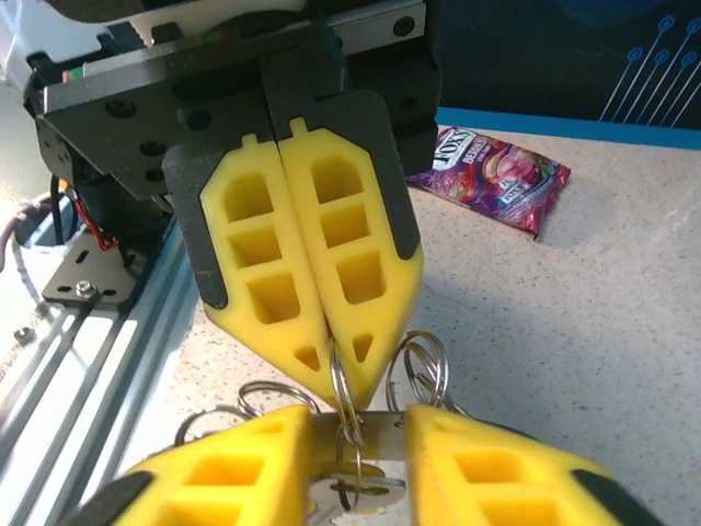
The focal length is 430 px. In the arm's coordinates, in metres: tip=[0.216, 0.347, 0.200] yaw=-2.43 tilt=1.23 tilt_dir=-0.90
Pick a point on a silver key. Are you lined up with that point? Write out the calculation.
Silver key: pixel (380, 492)
Spot straight below the gripper: (354, 442)
Gap right in the image ≈ 0.009 m
Gap up in the image ≈ -0.005 m
Image right, in the arm's axes = (cos(yaw), sin(yaw)) = (cos(-2.43), sin(-2.43)) = (-0.757, -0.653)
Image up, in the arm's axes = (-sin(yaw), cos(yaw)) = (0.653, -0.757)
Move = gap right × image right + gap up × image up = 0.009 × (-0.757, -0.653) + (-0.005) × (0.653, -0.757) = (-0.010, -0.002) m
Goal = tip + move = (0.216, 0.347) + (-0.010, -0.002) = (0.206, 0.345) m
Distance to move = √((-0.010)² + (-0.002)²) = 0.010 m
Lined up (within 0.02 m)? 0.010 < 0.02, so yes
